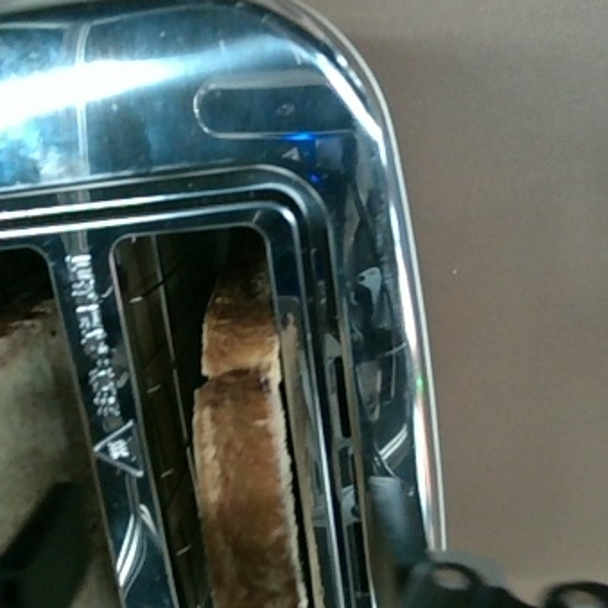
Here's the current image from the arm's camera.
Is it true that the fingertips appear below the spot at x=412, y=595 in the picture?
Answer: No.
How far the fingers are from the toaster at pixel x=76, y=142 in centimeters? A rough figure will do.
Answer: Looks like 9 cm.
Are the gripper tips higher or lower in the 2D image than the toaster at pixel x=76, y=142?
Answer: In the 2D image, the gripper tips appear lower than the toaster at pixel x=76, y=142.
